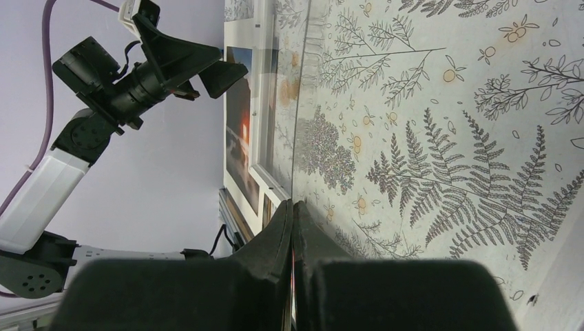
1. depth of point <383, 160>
26 cm or so.
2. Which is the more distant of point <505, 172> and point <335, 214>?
Point <335, 214> is farther.
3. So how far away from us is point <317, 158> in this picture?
The depth is 36 cm.
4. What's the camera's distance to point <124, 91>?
Point <124, 91> sits about 43 cm away.
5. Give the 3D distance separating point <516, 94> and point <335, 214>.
Straight line: 21 cm.
